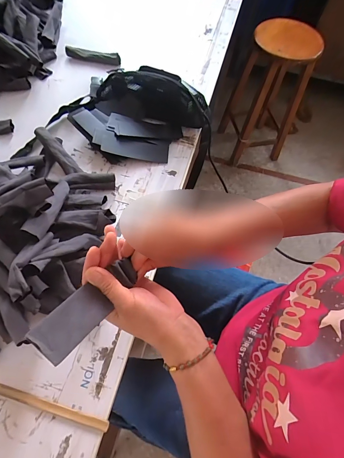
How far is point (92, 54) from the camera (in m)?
0.756
